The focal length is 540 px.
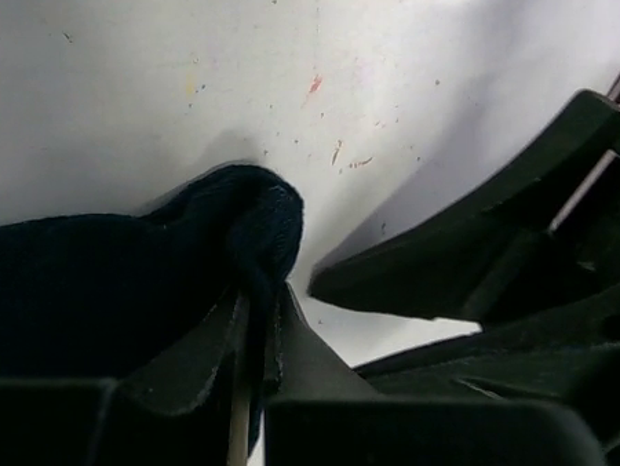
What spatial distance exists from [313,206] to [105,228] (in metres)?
0.080

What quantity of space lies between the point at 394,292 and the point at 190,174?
97mm

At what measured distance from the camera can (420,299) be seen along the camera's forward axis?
0.693 ft

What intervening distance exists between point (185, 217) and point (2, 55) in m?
0.058

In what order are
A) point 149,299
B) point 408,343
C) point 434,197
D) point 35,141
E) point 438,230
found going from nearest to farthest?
1. point 35,141
2. point 149,299
3. point 438,230
4. point 434,197
5. point 408,343

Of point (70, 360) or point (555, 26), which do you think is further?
point (555, 26)

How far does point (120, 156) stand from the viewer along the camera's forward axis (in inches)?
5.03

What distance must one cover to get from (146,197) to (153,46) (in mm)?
37

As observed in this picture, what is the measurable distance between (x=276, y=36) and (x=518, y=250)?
120 mm

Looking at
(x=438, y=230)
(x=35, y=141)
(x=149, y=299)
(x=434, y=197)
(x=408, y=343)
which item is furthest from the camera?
(x=408, y=343)

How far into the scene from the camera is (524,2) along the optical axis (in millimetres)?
252

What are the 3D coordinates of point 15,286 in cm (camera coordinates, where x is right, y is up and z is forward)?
(-6.4, -1.2, 11.5)

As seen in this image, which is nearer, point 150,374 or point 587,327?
point 150,374

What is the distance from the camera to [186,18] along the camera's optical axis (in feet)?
0.421

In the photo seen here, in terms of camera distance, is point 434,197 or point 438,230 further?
point 434,197

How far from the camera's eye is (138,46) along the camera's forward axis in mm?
122

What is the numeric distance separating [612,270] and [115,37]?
0.165m

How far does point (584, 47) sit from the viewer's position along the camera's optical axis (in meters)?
0.326

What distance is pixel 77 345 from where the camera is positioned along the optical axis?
130 millimetres

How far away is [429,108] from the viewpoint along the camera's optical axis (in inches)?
8.73

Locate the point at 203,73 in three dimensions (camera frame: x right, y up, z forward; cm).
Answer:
(-2.8, 4.1, 13.7)

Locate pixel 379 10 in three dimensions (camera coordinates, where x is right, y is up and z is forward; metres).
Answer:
(0.023, 0.074, 0.179)

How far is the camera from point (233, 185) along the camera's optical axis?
0.497ft
